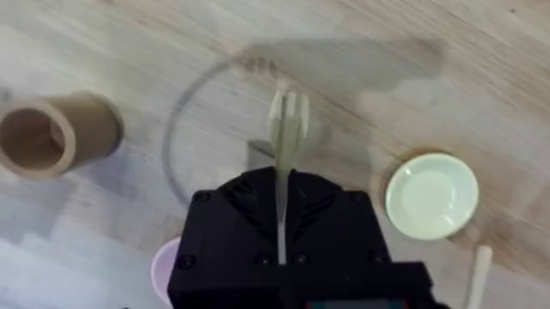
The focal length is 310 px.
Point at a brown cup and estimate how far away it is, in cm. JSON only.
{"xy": [45, 138], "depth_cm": 24.4}
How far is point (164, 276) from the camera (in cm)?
28.6
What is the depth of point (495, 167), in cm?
27.8
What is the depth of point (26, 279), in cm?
29.4
